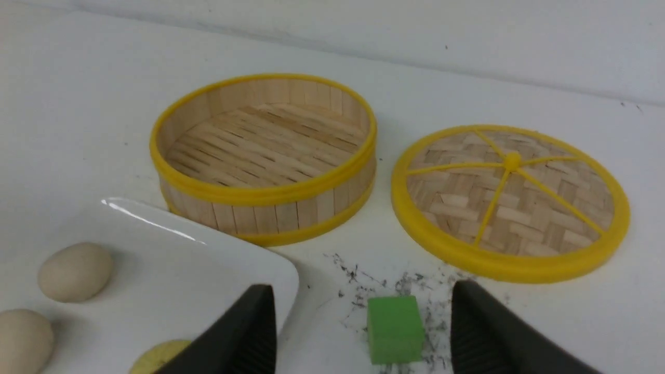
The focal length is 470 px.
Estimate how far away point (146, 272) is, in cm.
41.0
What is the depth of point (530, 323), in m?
0.37
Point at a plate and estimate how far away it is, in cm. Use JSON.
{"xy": [188, 268], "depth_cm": 41.3}
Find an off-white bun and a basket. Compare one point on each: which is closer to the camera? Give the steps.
Off-white bun: pixel (75, 271), depth ≈ 36.8 cm
Basket: pixel (264, 141), depth ≈ 53.0 cm
Depths: 36.8 < 53.0
Closer: off-white bun
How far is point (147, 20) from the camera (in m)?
0.93
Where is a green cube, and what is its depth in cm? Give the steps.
Pixel: (396, 330)
Edges: (367, 331), (423, 328)
Apparent size = √((423 - 367)² + (331 - 328)²) = 56 px
True size ≈ 3.9 cm
Distance = focal length × true size / apparent size = 470 × 3.9 / 56 = 32.7 cm
